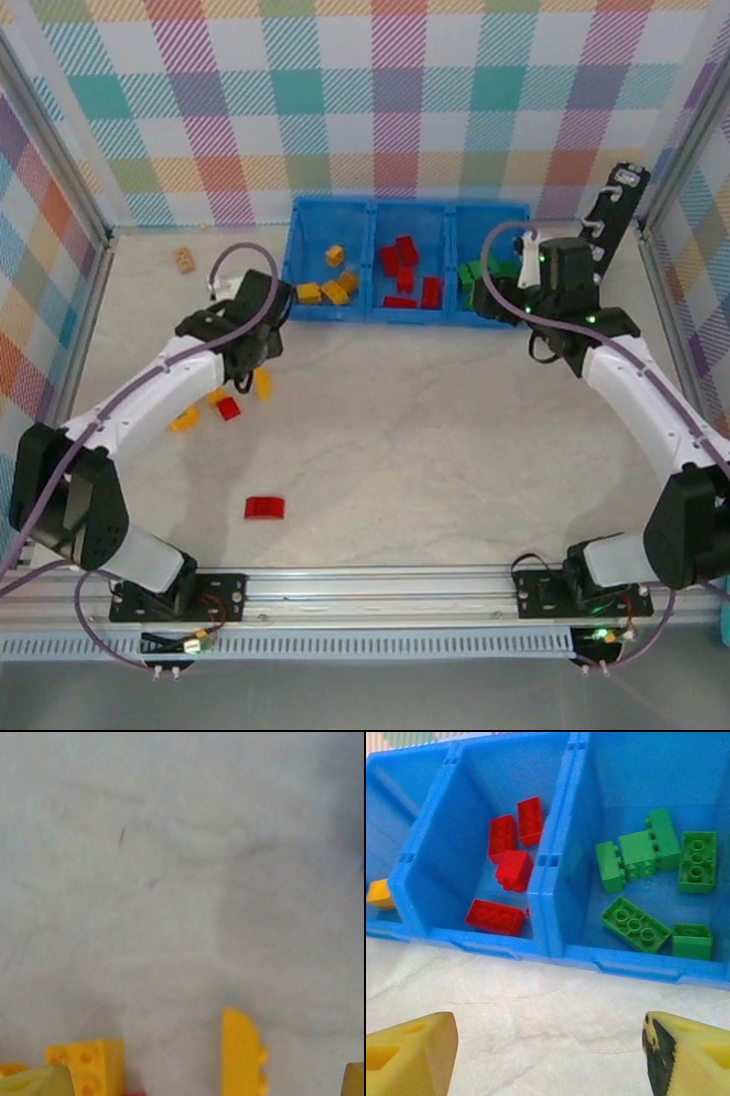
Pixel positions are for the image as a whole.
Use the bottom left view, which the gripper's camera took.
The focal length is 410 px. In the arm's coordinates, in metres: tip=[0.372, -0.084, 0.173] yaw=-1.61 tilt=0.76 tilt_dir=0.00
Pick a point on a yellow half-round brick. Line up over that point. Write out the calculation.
Yellow half-round brick: pixel (241, 1071)
Where the gripper would land: (215, 1070)
Error right in the image ≈ 0.013 m
Error up in the image ≈ 0.001 m
Image right, in the arm's axes = (cos(yaw), sin(yaw)) = (cos(-1.61), sin(-1.61)) = (-0.039, -0.999)
Image up, in the arm's axes = (-sin(yaw), cos(yaw)) = (0.999, -0.039)
Move = error right · image right + error up · image up = 0.013 · (-0.039, -0.999) + 0.001 · (0.999, -0.039) = (0.000, -0.013) m
Target = tip + move = (0.372, -0.084) + (0.000, -0.013) = (0.372, -0.097) m
Distance to move = √(0.000² + (-0.013)²) = 0.013 m
Lined up to begin with (within 0.02 m)? 0.013 < 0.02, so yes
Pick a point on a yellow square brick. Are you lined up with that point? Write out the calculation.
Yellow square brick: pixel (89, 1068)
Where the gripper would land: (215, 1070)
Error right in the image ≈ -0.064 m
Error up in the image ≈ 0.002 m
Image right, in the arm's axes = (cos(yaw), sin(yaw)) = (cos(-1.61), sin(-1.61)) = (-0.039, -0.999)
Image up, in the arm's axes = (-sin(yaw), cos(yaw)) = (0.999, -0.039)
Move = error right · image right + error up · image up = -0.064 · (-0.039, -0.999) + 0.002 · (0.999, -0.039) = (0.004, 0.064) m
Target = tip + move = (0.372, -0.084) + (0.004, 0.064) = (0.376, -0.020) m
Distance to move = √(0.004² + 0.064²) = 0.064 m
Lined up (within 0.02 m)? 0.064 ≥ 0.02, so no
